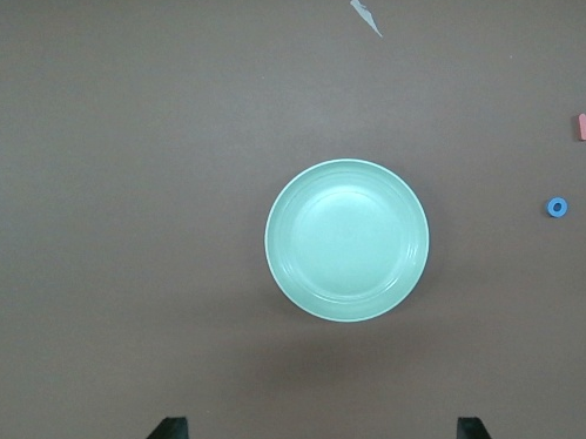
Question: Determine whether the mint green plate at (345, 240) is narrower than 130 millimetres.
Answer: Nope.

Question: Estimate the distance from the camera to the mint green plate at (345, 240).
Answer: 568 millimetres.

